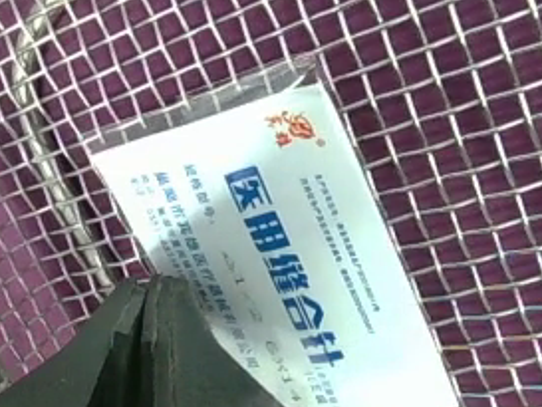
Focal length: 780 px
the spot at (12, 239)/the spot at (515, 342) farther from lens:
The spot at (12, 239).
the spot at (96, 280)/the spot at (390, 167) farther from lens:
The spot at (96, 280).
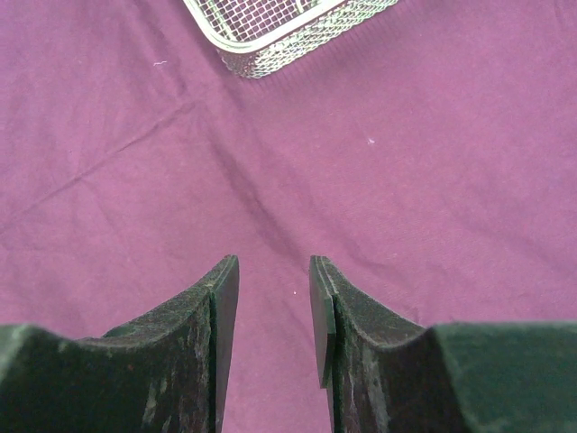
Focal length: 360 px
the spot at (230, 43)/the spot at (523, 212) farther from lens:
The spot at (523, 212).
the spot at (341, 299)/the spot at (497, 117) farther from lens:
The spot at (497, 117).
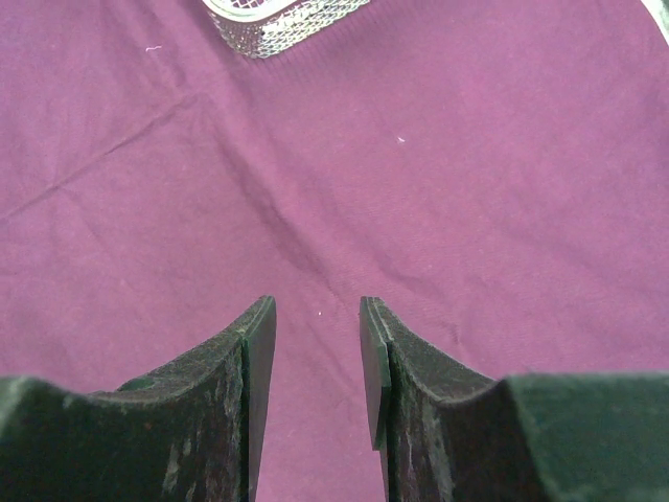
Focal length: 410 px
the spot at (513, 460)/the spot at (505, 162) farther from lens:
The spot at (505, 162).
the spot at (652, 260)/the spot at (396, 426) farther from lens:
The spot at (652, 260).
